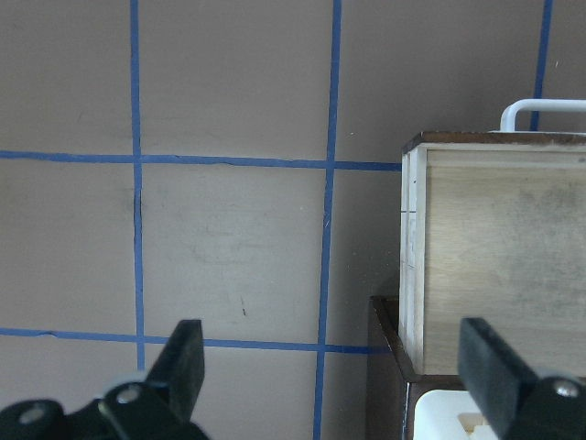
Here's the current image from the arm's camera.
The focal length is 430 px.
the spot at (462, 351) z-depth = 13.9 centimeters
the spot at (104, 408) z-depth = 9.3 centimeters
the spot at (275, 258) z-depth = 53.6 centimeters
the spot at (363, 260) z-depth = 53.3 centimeters
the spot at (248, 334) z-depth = 55.0 centimeters
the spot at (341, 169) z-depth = 51.9 centimeters
